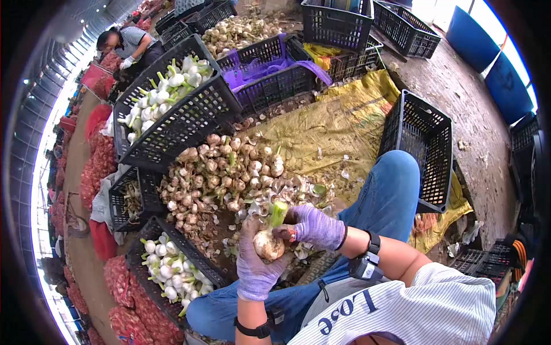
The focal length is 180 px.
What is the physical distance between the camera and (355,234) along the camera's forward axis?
0.880 feet

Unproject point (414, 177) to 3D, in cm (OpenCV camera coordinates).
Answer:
(33.5, 0.2, 33.5)

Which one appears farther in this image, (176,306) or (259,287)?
(176,306)

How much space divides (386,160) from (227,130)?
0.692 meters

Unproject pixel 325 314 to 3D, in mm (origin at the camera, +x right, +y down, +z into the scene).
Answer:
(78, 222, 212)

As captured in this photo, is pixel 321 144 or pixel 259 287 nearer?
pixel 259 287

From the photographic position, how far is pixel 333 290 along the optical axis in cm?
33.0

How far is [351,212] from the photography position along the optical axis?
1.723ft

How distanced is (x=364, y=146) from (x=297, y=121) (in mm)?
340

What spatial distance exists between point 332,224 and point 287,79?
2.211 feet

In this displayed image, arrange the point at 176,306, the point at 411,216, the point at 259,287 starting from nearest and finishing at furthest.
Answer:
1. the point at 259,287
2. the point at 411,216
3. the point at 176,306

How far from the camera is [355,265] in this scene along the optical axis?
23.7 cm

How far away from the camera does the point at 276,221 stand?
0.970ft

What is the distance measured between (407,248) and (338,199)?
0.447 meters

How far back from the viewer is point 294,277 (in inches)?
23.84

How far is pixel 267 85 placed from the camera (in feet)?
2.277

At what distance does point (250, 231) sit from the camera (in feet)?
0.945

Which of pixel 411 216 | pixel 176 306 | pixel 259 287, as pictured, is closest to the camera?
pixel 259 287

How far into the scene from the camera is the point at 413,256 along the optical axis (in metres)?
0.234

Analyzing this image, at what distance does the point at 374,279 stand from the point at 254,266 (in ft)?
0.685

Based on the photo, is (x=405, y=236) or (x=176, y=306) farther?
(x=176, y=306)

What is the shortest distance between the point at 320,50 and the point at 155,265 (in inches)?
49.39

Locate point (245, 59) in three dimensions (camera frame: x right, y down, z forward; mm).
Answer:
(-171, -620, 771)
